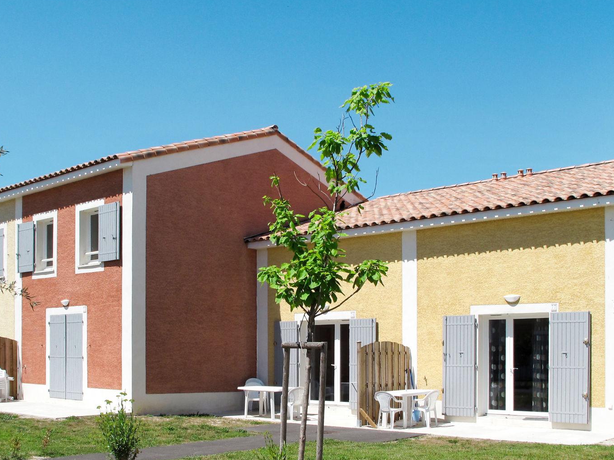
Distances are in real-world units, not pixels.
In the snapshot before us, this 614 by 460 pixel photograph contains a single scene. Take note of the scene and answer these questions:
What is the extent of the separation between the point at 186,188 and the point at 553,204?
7.69 meters

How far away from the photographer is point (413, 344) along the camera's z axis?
1485cm

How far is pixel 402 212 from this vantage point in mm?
15716

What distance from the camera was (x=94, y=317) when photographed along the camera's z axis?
54.3ft

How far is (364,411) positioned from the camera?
14.1 m

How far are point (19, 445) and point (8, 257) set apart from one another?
32.4ft

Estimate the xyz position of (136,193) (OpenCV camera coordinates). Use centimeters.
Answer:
(-348, -74, 1584)

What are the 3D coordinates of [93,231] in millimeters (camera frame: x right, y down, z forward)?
(-4841, 25, 17435)

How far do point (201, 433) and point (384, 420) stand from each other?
131 inches

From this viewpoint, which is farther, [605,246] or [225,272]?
[225,272]

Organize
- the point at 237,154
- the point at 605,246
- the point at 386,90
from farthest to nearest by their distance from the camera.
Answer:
the point at 237,154
the point at 605,246
the point at 386,90

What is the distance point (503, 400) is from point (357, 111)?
25.0 ft

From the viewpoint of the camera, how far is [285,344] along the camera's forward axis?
8.25 m

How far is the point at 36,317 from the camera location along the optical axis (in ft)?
60.2

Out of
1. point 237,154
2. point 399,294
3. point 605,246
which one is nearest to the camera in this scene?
point 605,246

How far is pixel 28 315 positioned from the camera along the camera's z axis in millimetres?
18614

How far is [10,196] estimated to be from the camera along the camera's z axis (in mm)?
19210

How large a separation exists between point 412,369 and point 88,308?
7112 millimetres

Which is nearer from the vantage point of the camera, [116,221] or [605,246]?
[605,246]

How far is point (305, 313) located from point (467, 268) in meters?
6.58

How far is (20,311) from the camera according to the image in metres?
18.9

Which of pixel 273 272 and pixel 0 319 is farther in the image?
pixel 0 319

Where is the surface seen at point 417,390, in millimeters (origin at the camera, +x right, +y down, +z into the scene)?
(1963, 2856, 13734)
